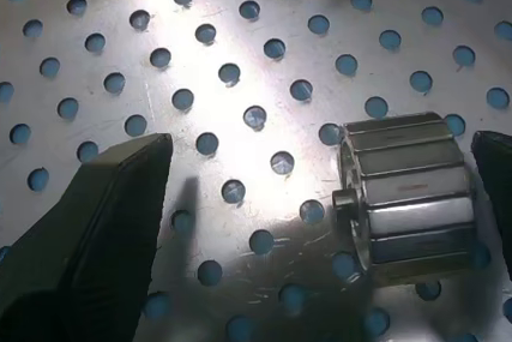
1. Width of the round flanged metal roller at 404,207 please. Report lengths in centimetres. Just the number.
3.0
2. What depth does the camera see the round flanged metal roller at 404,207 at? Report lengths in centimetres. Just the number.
9.3
